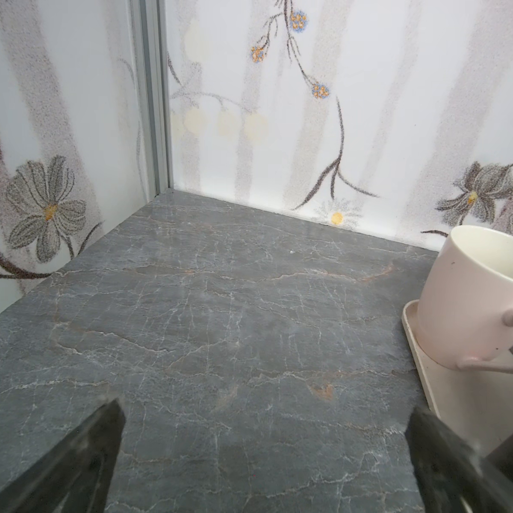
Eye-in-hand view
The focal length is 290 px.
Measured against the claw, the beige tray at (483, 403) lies right.
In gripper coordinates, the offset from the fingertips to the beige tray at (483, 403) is 6.8 inches right, 4.3 inches down and 3.4 inches forward.
